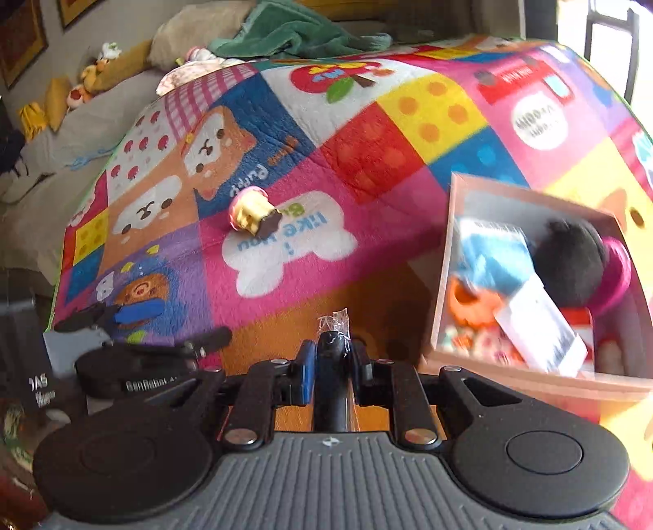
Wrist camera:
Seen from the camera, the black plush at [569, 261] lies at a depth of 0.196 meters.
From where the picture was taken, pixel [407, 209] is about 0.344 meters away.
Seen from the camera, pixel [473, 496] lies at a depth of 0.038 meters.
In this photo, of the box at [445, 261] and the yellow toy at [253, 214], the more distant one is the yellow toy.
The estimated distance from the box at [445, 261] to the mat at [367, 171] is 0.195 meters.
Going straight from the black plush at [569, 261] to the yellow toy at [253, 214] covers 0.312 meters.
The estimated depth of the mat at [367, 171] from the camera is 0.355 meters.
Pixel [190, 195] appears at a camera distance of 0.428 meters.
